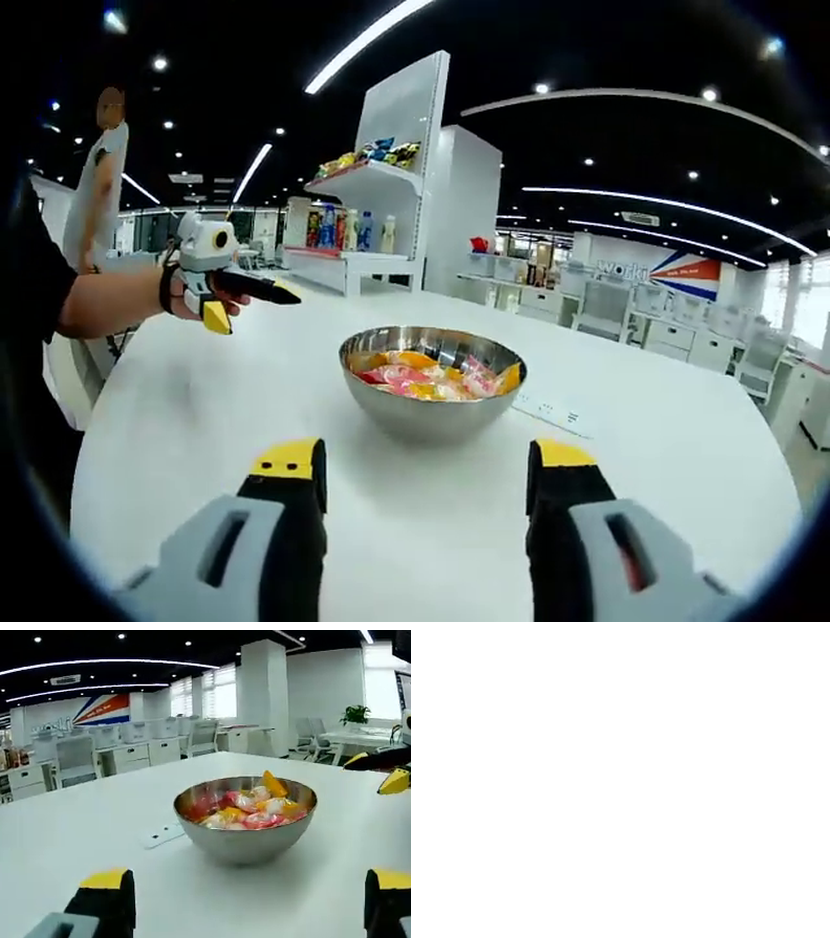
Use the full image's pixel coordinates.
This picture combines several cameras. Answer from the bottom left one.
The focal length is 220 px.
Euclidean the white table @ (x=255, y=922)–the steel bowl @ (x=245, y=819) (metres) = 0.14
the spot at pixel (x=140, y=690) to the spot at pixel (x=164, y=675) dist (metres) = 0.96
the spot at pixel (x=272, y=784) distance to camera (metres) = 0.36
